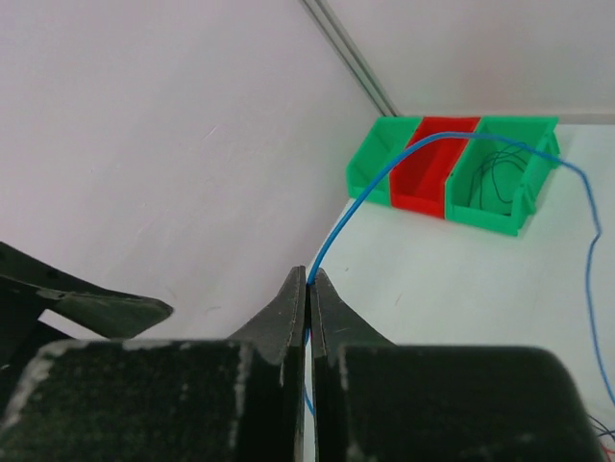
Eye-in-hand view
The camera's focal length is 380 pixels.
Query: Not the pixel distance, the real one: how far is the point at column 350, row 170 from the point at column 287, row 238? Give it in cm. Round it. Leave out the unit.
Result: 20
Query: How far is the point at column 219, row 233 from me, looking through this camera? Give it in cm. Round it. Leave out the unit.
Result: 74
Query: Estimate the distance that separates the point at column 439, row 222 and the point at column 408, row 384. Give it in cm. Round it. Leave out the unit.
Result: 68
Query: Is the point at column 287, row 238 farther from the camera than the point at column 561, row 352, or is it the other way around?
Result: point at column 287, row 238
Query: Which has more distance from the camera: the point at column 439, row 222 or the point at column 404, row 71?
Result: point at column 404, row 71
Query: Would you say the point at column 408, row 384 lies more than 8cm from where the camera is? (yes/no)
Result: no
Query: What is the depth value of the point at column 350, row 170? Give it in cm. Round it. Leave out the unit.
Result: 80
